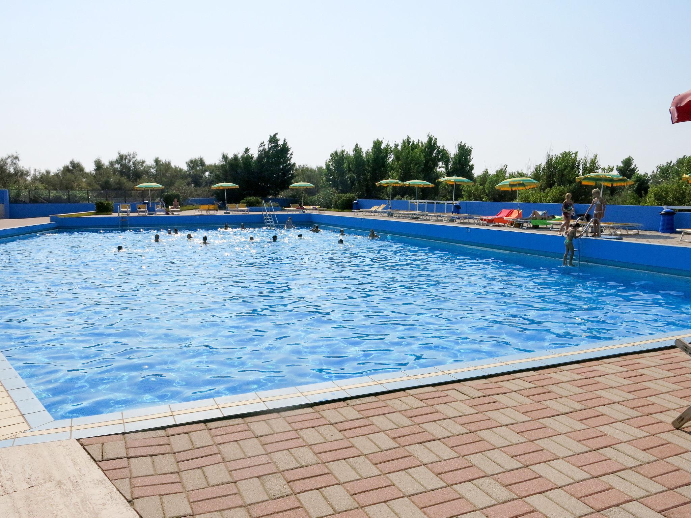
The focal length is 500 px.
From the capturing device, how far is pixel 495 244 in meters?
16.6

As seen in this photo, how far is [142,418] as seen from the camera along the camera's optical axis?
3.39 meters

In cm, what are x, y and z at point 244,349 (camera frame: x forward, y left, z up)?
(653, 131, -117)

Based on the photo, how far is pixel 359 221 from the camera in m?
23.9

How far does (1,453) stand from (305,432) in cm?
176

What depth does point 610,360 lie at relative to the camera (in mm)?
4621

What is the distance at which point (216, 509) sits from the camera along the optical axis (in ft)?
7.88

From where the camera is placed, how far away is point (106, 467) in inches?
108

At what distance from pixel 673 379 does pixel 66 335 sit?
7257mm

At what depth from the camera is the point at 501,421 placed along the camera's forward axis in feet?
11.0

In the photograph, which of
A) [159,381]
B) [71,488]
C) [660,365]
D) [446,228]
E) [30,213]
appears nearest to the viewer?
[71,488]

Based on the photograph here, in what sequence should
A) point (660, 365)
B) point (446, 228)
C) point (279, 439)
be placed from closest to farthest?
point (279, 439) → point (660, 365) → point (446, 228)

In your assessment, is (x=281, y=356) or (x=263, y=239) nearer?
(x=281, y=356)

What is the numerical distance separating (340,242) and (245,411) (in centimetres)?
1508

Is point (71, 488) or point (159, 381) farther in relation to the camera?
point (159, 381)

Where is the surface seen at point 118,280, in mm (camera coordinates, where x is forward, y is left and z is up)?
(11180, 5050, -478)

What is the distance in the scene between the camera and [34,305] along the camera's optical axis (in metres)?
8.74

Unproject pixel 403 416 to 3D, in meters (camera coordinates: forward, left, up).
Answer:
(3.42, -0.39, -1.08)

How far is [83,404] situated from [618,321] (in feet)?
24.5

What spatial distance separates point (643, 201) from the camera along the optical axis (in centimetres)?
2033

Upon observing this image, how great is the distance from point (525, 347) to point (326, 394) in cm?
369

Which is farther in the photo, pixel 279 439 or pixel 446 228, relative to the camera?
pixel 446 228

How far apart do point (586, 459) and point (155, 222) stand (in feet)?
85.3
